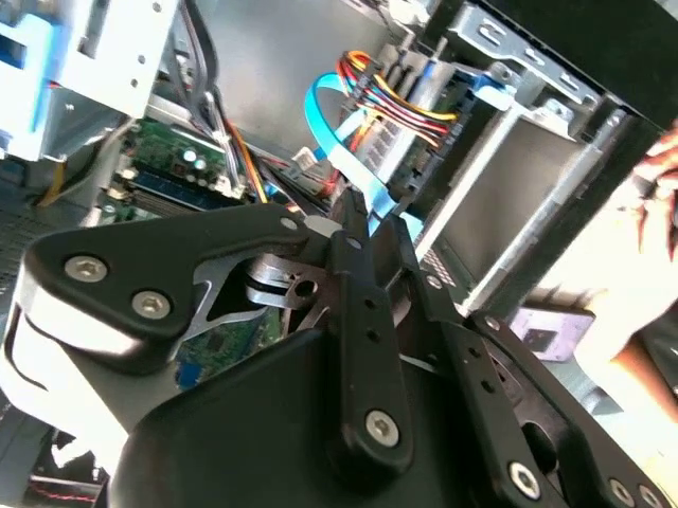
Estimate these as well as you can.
Pixel (523,53) is more remote from the camera than pixel (649,491) by 3.7 inches.
The distance from the camera to pixel (502,472) is 2.6 inches.
The 3D distance between pixel (238,216) and pixel (523,53) comes to 5.8 inches.
Pixel (238,216) has a depth from the camera of 4.1 inches.
